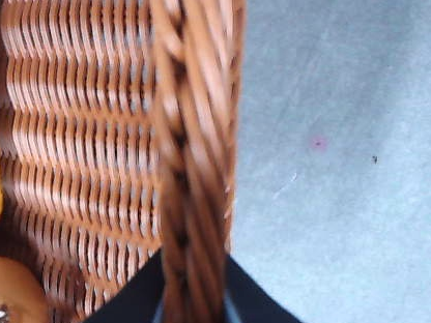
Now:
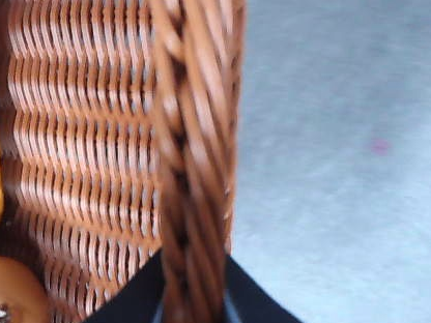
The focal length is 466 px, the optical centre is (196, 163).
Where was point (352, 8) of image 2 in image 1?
[280, 10]
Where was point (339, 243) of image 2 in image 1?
[289, 240]
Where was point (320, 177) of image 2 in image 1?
[265, 176]
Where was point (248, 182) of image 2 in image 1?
hidden
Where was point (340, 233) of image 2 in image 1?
[289, 229]
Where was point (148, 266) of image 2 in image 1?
on the gripper
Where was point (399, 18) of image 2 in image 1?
[325, 16]
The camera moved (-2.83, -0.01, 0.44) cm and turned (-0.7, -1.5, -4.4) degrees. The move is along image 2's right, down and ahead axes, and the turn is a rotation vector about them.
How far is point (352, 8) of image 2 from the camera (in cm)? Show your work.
Match in image 1: (280, 10)
Lens distortion: small
Without the rotation = (280, 10) rotated by (0.7, 1.5, 4.4) degrees = (305, 10)
Parallax in x = 305 - 352 = -47 px
Pixels from centre = 305 - 196 = 109 px
Depth = (focal length * move right - pixels from centre * move ahead) / parallax = (466 * (-2.83) - 109 * 0.44) / (-47) = (-1318.78 - 47.96) / (-47) = -1366.74 / (-47) = 29.1 cm
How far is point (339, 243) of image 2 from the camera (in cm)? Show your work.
Match in image 1: (289, 240)
Lens distortion: small
Without the rotation = (289, 240) rotated by (0.7, 1.5, 4.4) degrees = (296, 242)
Parallax in x = 296 - 339 = -43 px
Pixels from centre = 296 - 196 = 100 px
Depth = (focal length * move right - pixels from centre * move ahead) / parallax = (466 * (-2.83) - 100 * 0.44) / (-43) = (-1318.78 - 44) / (-43) = -1362.78 / (-43) = 31.7 cm
